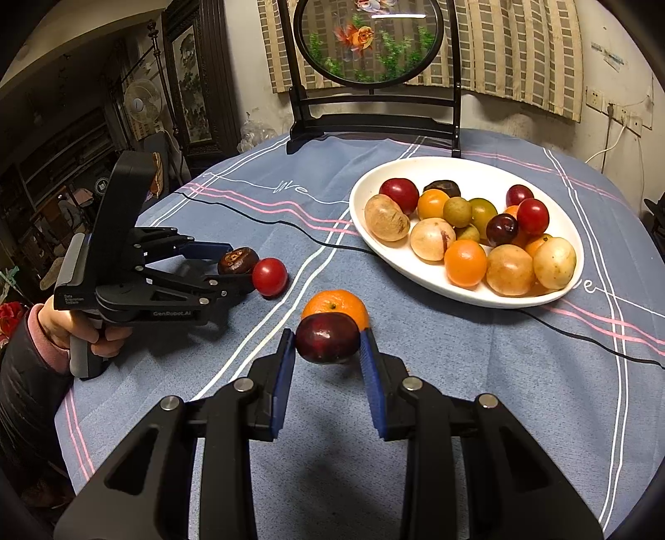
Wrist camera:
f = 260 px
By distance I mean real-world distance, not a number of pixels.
Report the point-to-point distance between the spot at (510,338) and the spot at (245,160). Answer: That's roughly 53.7 cm.
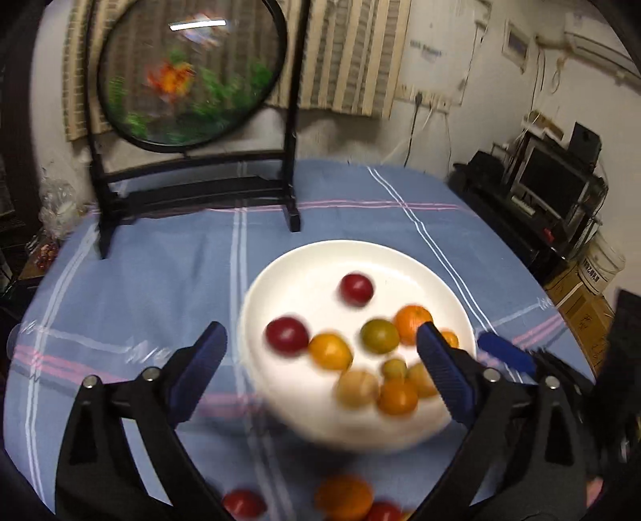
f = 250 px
Report the point-to-point distance between the spot at (186,217) and the spot at (512,288). Answer: That's roughly 58.6 cm.
